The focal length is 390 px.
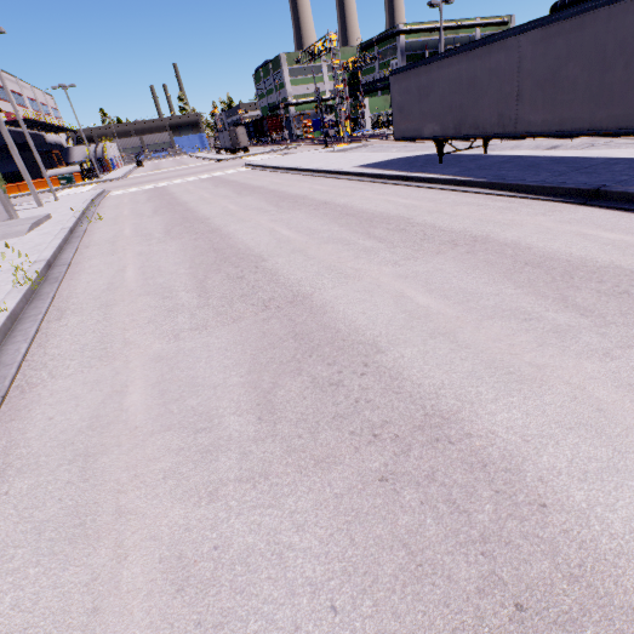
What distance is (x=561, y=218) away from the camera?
7426 millimetres

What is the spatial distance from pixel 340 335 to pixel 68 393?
10.7 feet

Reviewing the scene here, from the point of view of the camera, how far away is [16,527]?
10.2ft

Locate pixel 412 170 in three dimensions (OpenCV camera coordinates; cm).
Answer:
(377, -573, 1482)

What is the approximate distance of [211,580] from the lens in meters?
2.44

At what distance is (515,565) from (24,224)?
64.3 feet

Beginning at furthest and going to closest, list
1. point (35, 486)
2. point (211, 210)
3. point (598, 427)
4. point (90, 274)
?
point (211, 210) > point (90, 274) > point (35, 486) > point (598, 427)

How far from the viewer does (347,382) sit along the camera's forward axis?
3950 mm

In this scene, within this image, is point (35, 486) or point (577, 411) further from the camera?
point (35, 486)

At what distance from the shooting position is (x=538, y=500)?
8.00ft

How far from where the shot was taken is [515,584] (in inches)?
80.7

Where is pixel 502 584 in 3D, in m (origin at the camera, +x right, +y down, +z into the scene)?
(1.02, 1.46, 2.06)

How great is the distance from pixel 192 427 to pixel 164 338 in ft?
7.32

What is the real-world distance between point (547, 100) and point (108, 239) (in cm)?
1383

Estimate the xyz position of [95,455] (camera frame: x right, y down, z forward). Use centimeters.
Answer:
(-200, 125, 369)

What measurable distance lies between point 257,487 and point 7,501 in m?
2.12

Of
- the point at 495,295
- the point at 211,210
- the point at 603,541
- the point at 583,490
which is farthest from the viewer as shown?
the point at 211,210

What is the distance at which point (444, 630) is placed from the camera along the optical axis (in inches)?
76.5

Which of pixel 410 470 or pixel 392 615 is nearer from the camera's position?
pixel 392 615

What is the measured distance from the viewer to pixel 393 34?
2467 inches

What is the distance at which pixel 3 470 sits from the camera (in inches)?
147

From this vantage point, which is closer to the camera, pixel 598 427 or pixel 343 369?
pixel 598 427

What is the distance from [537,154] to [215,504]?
51.1 feet
